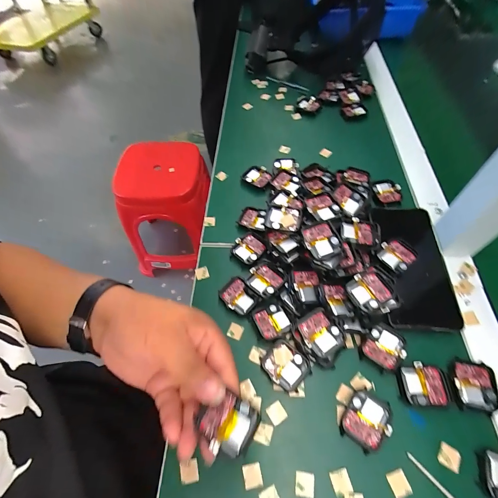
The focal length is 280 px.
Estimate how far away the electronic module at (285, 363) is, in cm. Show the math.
Endpoints: (266, 352), (303, 380)
Physical size ≈ 4.8 cm
Apparent size = √((303 - 266)² + (380 - 352)²) = 46 px
Depth = focal length × physical size / apparent size = 280 × 4.8 / 46 = 29.2 cm
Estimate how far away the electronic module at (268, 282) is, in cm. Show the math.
Endpoints: (251, 268), (277, 291)
Physical size ≈ 4.1 cm
Apparent size = √((277 - 251)² + (291 - 268)²) = 35 px
Depth = focal length × physical size / apparent size = 280 × 4.1 / 35 = 32.8 cm
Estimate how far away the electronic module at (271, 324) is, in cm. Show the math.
Endpoints: (263, 305), (280, 338)
Physical size ≈ 4.0 cm
Apparent size = √((280 - 263)² + (338 - 305)²) = 37 px
Depth = focal length × physical size / apparent size = 280 × 4.0 / 37 = 30.3 cm
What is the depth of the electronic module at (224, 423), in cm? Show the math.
Endpoints: (201, 405), (235, 457)
Physical size ≈ 4.6 cm
Apparent size = √((235 - 201)² + (457 - 405)²) = 62 px
Depth = focal length × physical size / apparent size = 280 × 4.6 / 62 = 20.8 cm
